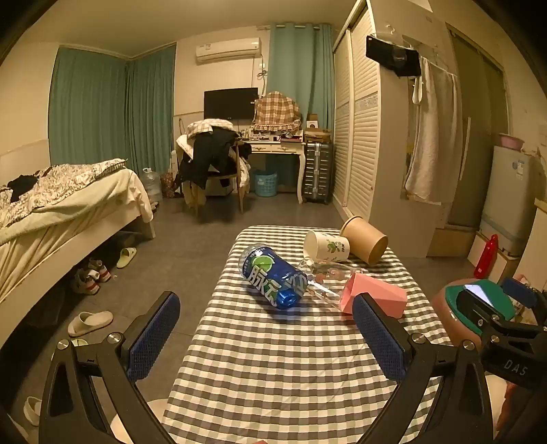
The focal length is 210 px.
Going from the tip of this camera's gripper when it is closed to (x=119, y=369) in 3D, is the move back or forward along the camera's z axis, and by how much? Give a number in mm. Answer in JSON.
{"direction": "back", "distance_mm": 83}

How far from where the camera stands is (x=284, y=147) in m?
2.214

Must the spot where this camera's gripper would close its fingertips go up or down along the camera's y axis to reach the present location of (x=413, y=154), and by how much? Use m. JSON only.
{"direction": "up", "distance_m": 0.543}

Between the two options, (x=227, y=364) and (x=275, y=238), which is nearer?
(x=227, y=364)

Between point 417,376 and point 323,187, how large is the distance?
247.5cm

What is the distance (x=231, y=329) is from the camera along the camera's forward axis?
27.7 cm

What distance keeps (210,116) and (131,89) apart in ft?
5.659

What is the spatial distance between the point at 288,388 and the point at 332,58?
10.317 feet

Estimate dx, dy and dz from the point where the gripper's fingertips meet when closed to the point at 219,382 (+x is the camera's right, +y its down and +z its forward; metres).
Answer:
(-0.054, 0.139, 0.067)

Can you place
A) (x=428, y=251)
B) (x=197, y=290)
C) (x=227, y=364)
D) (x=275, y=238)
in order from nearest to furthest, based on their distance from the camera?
1. (x=227, y=364)
2. (x=275, y=238)
3. (x=197, y=290)
4. (x=428, y=251)

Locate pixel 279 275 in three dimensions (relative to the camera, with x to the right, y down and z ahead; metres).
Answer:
(0.020, 0.059, 0.297)

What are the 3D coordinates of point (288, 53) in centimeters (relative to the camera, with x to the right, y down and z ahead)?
(30.1, -238.9, 201.2)

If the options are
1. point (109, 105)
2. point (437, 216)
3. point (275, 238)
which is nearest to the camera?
point (275, 238)

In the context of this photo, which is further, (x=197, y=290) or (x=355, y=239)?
(x=197, y=290)

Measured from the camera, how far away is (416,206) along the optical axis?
1.176 meters

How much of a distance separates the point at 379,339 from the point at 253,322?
238mm

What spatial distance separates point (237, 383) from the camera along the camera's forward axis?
198 millimetres

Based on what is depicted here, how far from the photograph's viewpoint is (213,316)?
0.978 feet

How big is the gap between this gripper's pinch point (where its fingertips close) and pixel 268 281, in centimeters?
17.1

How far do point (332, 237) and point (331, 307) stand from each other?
149 mm

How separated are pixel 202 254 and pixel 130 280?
21.18 inches

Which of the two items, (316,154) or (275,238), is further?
(316,154)

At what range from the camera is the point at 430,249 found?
1.319 m

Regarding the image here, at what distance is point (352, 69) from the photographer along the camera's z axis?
1.428m

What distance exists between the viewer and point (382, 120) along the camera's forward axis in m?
0.986

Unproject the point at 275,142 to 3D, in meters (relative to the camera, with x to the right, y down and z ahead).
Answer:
(0.106, -1.035, 2.217)

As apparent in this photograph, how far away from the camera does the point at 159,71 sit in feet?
7.459
